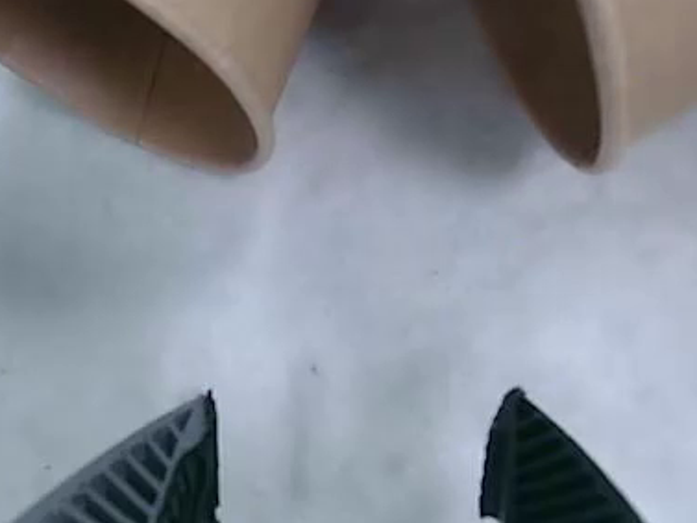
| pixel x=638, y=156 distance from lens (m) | 0.152 |
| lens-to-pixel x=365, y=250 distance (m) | 0.160 |
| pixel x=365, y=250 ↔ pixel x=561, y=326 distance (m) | 0.038 |
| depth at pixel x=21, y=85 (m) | 0.191 |
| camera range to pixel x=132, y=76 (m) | 0.167 |
